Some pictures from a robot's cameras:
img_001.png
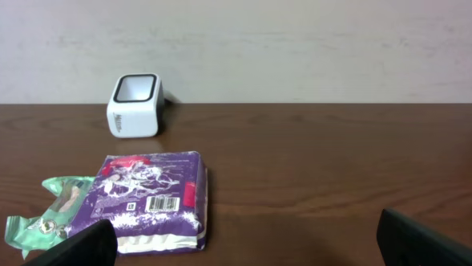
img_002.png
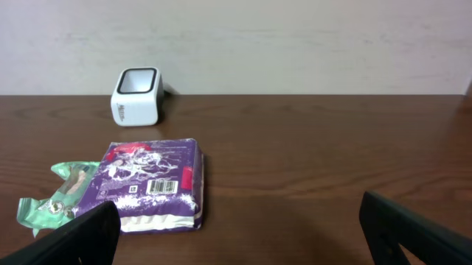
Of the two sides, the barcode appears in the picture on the left.
